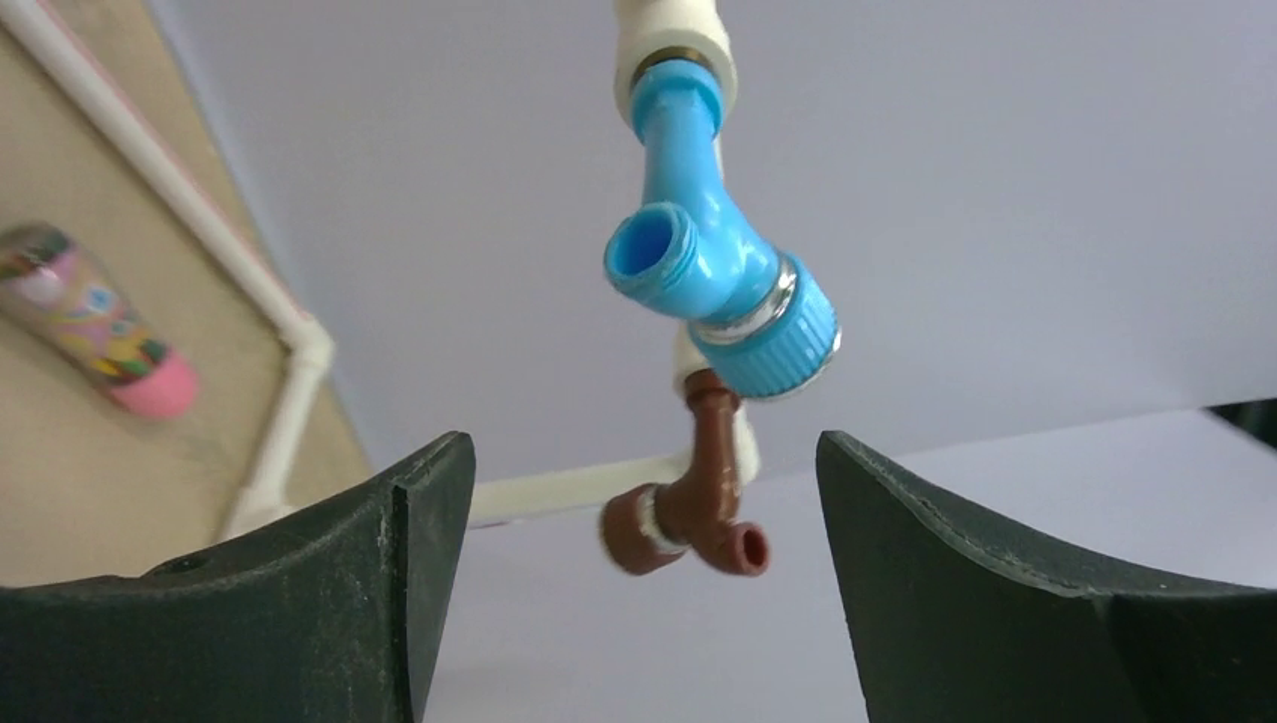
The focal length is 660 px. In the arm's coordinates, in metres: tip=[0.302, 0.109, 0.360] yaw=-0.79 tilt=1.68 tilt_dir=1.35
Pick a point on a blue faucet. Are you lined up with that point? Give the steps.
Blue faucet: pixel (720, 279)
Spot straight below the gripper: left of the picture
Offset right in the picture: about -0.032 m (as if seen from straight overhead; perspective puts the point's pixel right of the landing spot)
Offset up in the picture: about 0.005 m
Picture right, in the arm's axes = (cos(yaw), sin(yaw)) = (cos(-0.79), sin(-0.79)) = (0.704, -0.710)
Picture up, in the arm's axes = (-sin(yaw), cos(yaw)) = (0.710, 0.704)
Move = offset right * picture right + offset up * picture up = -0.032 * (0.704, -0.710) + 0.005 * (0.710, 0.704) = (-0.019, 0.026) m
New position = tip + move = (0.302, 0.109) + (-0.019, 0.026) = (0.283, 0.135) m
Distance to move = sqrt((-0.019)^2 + 0.026^2) = 0.032 m
Lined up (within 0.02 m)? 0.032 >= 0.02, so no
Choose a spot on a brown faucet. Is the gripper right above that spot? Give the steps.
Brown faucet: pixel (708, 482)
Spot straight below the gripper: left of the picture
Offset right in the picture: about 0.069 m
Offset up in the picture: about 0.102 m
Picture right, in the arm's axes = (cos(yaw), sin(yaw)) = (cos(-0.79), sin(-0.79)) = (0.704, -0.710)
Picture up, in the arm's axes = (-sin(yaw), cos(yaw)) = (0.710, 0.704)
Move = offset right * picture right + offset up * picture up = 0.069 * (0.704, -0.710) + 0.102 * (0.710, 0.704) = (0.121, 0.023) m
New position = tip + move = (0.302, 0.109) + (0.121, 0.023) = (0.423, 0.132) m
Distance to move = sqrt(0.121^2 + 0.023^2) = 0.123 m
Lined up (within 0.02 m)? 0.123 >= 0.02, so no
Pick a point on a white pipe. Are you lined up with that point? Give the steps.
White pipe: pixel (673, 38)
Spot straight below the gripper: left of the picture
Offset right in the picture: about -0.091 m (as if seen from straight overhead; perspective puts the point's pixel right of the landing spot)
Offset up in the picture: about 0.072 m
Picture right, in the arm's axes = (cos(yaw), sin(yaw)) = (cos(-0.79), sin(-0.79)) = (0.704, -0.710)
Picture up, in the arm's axes = (-sin(yaw), cos(yaw)) = (0.710, 0.704)
Move = offset right * picture right + offset up * picture up = -0.091 * (0.704, -0.710) + 0.072 * (0.710, 0.704) = (-0.013, 0.115) m
New position = tip + move = (0.302, 0.109) + (-0.013, 0.115) = (0.289, 0.224) m
Distance to move = sqrt((-0.013)^2 + 0.115^2) = 0.116 m
Lined up (within 0.02 m)? 0.116 >= 0.02, so no
